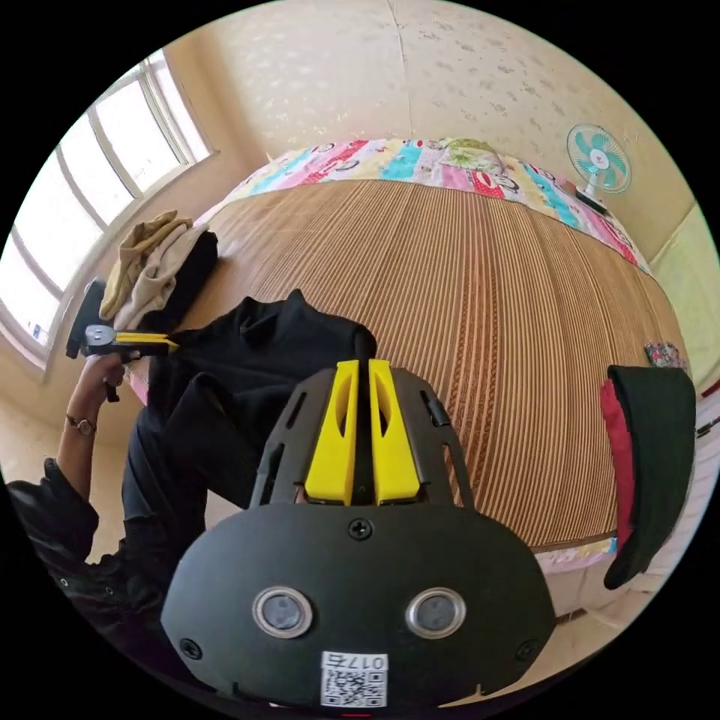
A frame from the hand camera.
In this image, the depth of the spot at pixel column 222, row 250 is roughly 61 centimetres.
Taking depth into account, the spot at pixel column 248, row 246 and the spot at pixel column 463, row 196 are 77 centimetres apart.
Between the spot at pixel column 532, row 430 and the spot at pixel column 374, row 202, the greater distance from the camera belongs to the spot at pixel column 374, row 202.
